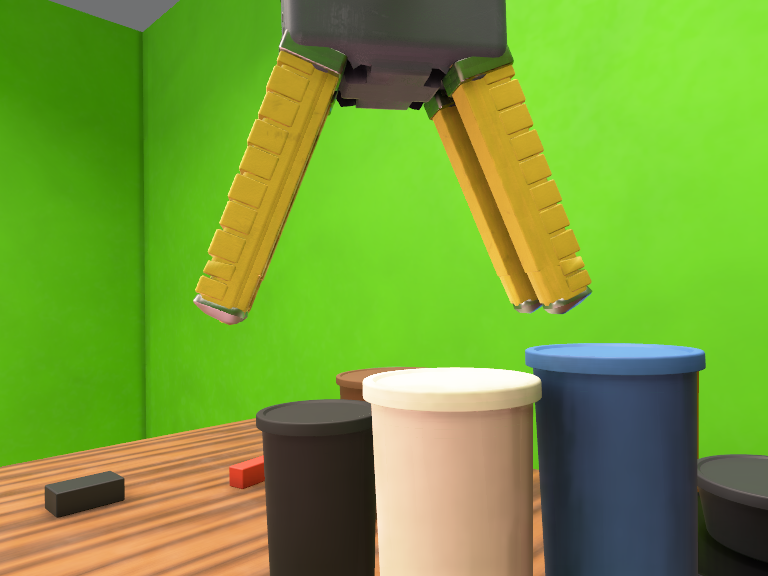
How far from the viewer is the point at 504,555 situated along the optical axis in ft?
0.812

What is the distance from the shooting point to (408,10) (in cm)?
21.5

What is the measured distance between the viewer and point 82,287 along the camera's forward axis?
2.557m

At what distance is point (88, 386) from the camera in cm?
256.0

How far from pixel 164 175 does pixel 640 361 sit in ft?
8.815

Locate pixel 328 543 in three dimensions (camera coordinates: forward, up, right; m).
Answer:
(0.375, -0.174, -0.038)

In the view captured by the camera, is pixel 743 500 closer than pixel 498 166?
No

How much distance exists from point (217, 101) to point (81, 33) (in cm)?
90.3

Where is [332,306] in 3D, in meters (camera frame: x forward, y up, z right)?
(1.775, -0.060, -0.166)

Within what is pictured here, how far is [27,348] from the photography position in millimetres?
2390

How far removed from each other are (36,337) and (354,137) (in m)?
1.736

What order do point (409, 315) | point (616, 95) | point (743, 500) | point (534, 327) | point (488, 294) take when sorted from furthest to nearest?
point (409, 315), point (488, 294), point (534, 327), point (616, 95), point (743, 500)

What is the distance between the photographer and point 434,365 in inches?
58.46

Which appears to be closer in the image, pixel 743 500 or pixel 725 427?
pixel 743 500

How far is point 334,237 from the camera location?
1.771m

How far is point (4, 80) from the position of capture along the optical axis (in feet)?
7.758

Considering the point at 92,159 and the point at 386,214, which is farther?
the point at 92,159

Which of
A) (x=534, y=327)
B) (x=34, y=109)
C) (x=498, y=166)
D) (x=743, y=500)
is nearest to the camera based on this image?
(x=498, y=166)

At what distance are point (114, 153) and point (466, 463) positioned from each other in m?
2.882

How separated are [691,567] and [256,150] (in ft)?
0.958

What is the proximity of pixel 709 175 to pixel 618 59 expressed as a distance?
315mm

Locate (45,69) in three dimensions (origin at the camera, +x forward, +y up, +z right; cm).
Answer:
(248.0, 98.3, -152.2)

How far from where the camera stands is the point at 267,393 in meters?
2.022
